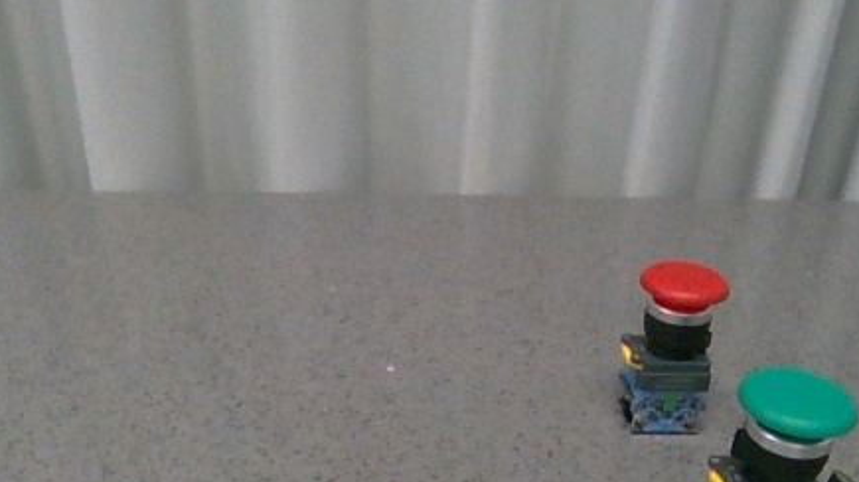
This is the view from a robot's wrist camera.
**In image coordinates, must the red-capped button near (x=682, y=287) move up or down to reach the green button near (x=794, y=401)?**
down

**Can you confirm whether the red-capped button near (x=682, y=287) is wider than 5 centimeters? (Y/N)**
N

**hey, quick one: which side does the green button near (x=794, y=401) need to scoot toward to be centred horizontally in the picture?**
left

